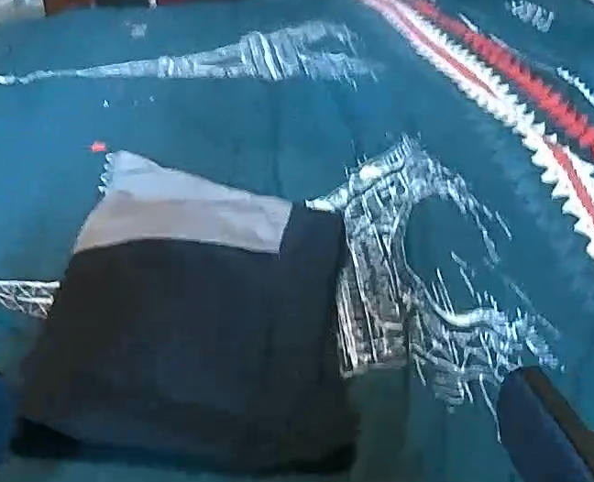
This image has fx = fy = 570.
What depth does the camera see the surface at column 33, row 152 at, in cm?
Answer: approx. 72.6 centimetres
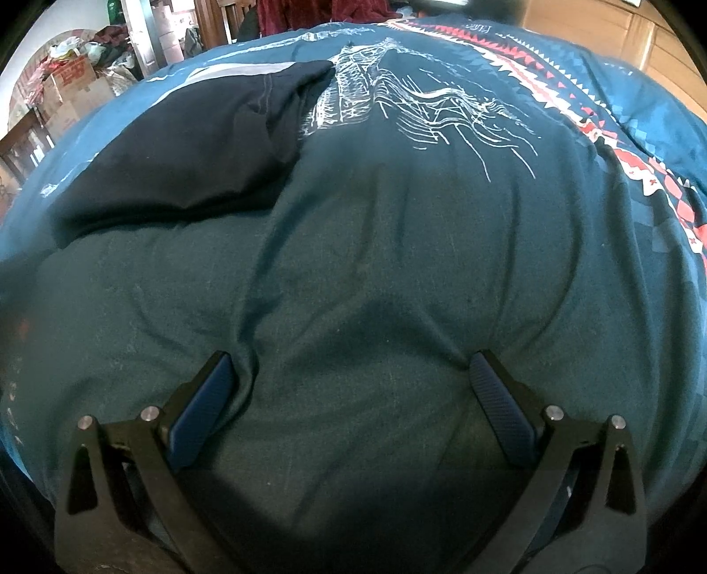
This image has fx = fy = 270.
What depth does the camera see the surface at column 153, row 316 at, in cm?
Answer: approx. 10.8 centimetres
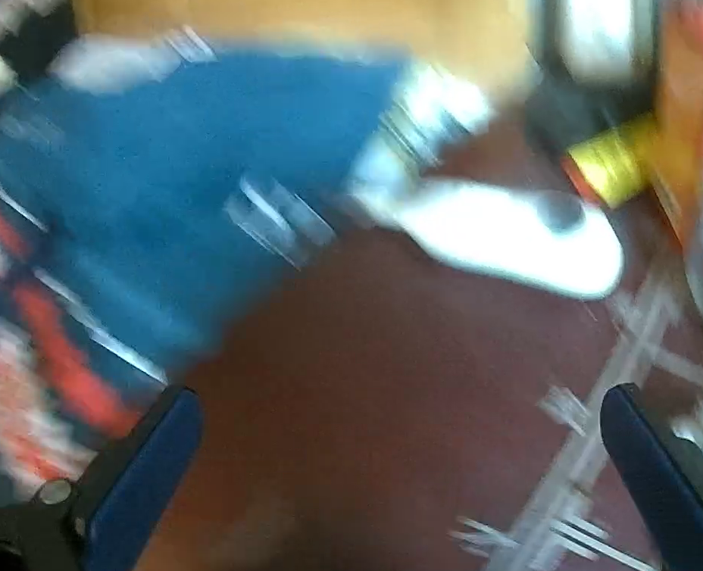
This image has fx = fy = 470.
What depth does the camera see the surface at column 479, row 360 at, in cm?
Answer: approx. 24.0 centimetres
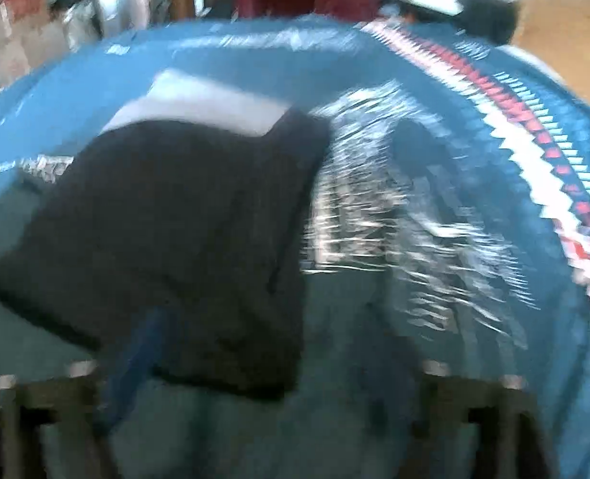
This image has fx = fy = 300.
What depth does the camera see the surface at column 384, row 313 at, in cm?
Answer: approx. 17.8 centimetres
